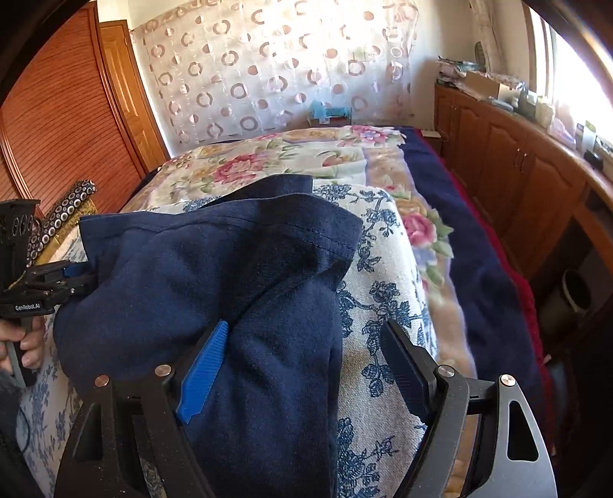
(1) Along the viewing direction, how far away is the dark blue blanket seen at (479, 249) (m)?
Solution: 0.49
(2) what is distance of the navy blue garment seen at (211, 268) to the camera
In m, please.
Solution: 0.14
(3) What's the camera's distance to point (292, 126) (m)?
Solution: 1.79
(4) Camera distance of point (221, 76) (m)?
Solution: 1.42
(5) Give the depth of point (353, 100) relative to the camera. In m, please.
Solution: 1.57
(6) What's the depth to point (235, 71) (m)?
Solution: 1.40
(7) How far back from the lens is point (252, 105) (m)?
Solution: 1.64
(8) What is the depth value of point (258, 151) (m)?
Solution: 1.10
